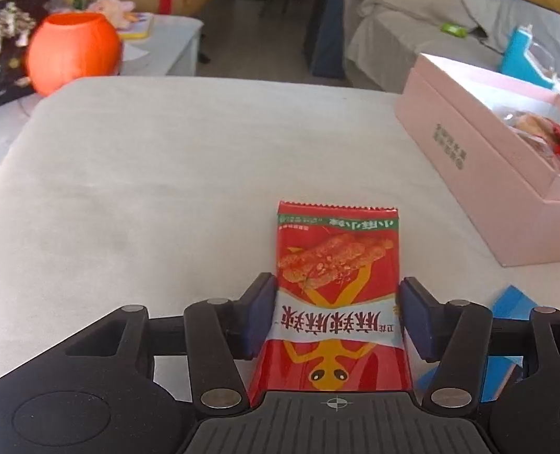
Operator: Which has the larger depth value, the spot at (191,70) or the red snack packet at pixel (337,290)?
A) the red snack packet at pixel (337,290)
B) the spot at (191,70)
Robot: B) the spot at (191,70)
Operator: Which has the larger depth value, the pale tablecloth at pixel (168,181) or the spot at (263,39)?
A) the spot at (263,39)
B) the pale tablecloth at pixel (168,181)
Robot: A) the spot at (263,39)
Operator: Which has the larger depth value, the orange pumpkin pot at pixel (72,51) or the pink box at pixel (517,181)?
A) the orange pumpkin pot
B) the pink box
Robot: A) the orange pumpkin pot
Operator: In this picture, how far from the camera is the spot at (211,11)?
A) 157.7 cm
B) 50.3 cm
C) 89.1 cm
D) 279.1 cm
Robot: D) 279.1 cm
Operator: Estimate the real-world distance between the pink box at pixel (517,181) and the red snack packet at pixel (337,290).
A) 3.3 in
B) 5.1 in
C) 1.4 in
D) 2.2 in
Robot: B) 5.1 in
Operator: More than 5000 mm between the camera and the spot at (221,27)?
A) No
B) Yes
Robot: A) No
